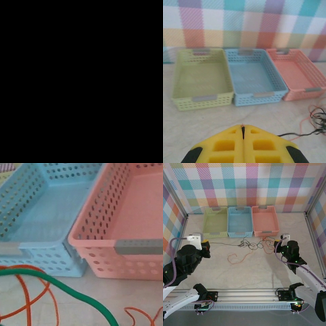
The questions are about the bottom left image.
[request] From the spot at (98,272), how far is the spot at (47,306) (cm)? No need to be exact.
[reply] 9 centimeters
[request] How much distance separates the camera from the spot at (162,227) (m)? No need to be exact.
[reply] 0.37 meters
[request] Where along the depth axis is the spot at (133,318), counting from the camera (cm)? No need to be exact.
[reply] 28 centimeters
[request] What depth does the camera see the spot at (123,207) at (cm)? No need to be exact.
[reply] 44 centimeters
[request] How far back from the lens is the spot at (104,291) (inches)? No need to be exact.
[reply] 13 inches
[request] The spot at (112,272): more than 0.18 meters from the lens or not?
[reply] yes
